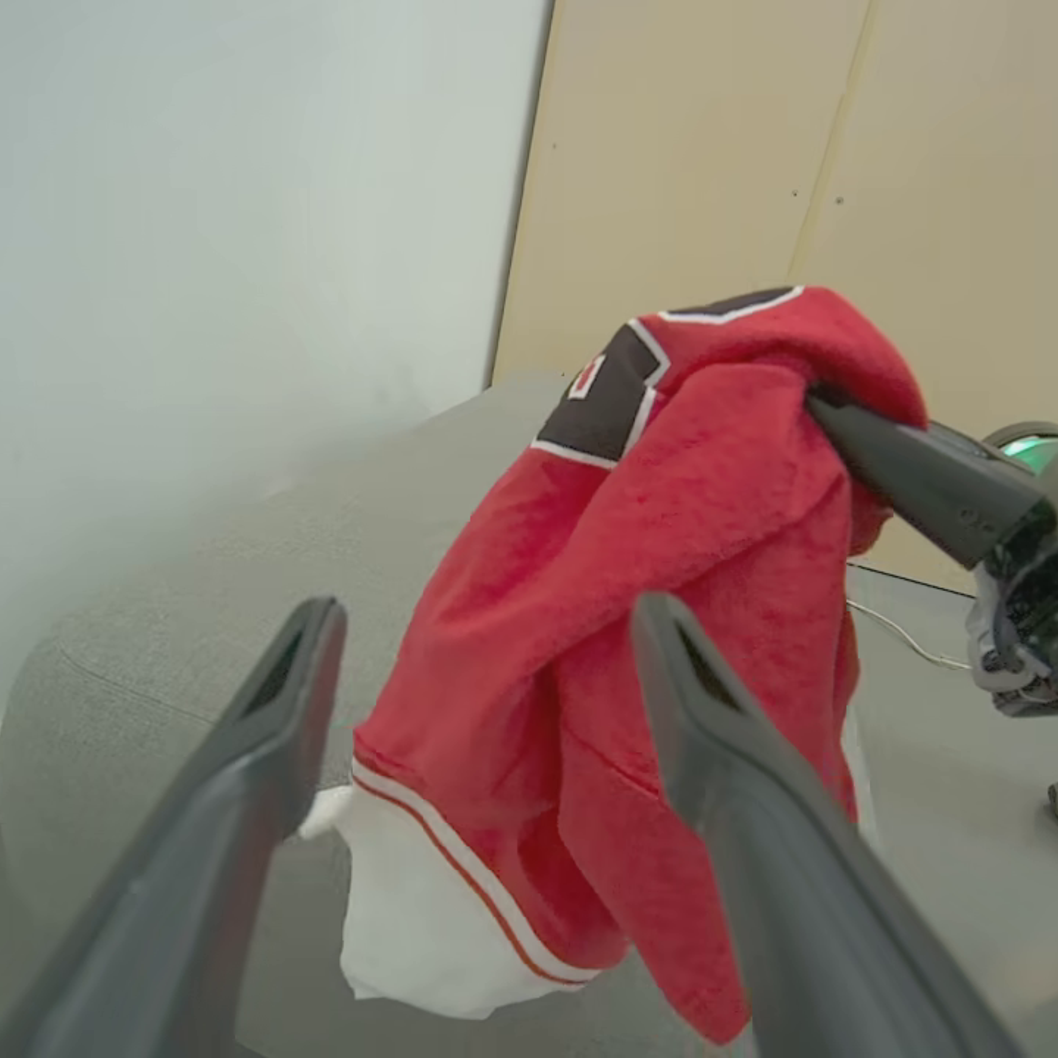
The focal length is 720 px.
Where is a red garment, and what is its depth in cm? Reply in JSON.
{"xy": [676, 490], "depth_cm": 17.5}
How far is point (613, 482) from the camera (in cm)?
18.4
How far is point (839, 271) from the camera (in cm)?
131.3
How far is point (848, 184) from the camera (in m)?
1.256
